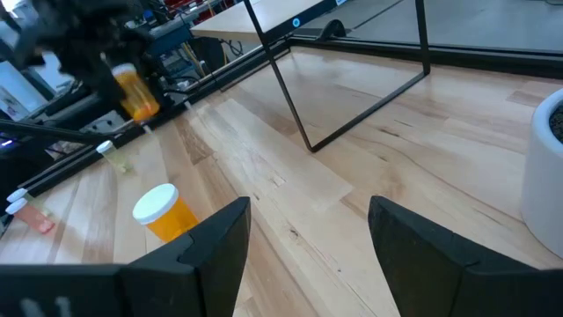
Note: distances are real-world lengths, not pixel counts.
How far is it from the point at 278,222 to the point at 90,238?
30.0cm

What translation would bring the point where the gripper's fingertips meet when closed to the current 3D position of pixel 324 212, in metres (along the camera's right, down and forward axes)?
(0.026, 0.032, 0.160)

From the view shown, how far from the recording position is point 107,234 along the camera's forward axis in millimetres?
391

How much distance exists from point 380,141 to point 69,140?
66.6cm

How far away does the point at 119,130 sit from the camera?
681mm

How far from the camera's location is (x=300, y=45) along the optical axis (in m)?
0.732

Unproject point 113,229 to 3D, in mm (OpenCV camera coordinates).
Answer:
(-238, 97, 394)

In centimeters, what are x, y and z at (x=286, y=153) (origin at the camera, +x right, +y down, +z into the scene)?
(0.2, -0.7, 37.1)

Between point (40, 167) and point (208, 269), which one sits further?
point (40, 167)

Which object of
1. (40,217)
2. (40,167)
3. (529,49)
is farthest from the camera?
(40,167)

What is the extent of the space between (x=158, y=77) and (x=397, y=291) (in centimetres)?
68.2

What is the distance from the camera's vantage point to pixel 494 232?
0.195m

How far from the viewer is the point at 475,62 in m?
0.351

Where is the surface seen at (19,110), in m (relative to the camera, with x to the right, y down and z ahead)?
(-1.059, -0.195, 1.128)

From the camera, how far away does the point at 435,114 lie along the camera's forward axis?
316mm

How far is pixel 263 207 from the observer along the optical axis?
30.7cm

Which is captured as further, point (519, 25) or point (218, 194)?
point (519, 25)

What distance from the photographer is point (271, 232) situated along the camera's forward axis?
0.905ft

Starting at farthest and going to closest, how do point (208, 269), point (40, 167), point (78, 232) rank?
point (40, 167) → point (78, 232) → point (208, 269)

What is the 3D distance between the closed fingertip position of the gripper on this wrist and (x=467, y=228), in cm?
15.8

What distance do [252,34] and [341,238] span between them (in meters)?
0.224

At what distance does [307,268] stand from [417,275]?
0.549 feet

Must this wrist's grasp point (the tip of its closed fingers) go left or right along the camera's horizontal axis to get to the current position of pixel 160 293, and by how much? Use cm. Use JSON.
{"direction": "left", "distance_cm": 3.0}

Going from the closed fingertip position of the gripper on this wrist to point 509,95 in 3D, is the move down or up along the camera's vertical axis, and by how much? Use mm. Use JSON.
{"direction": "up", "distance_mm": 84}

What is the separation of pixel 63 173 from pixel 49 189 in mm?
47

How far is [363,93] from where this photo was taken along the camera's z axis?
0.413 m
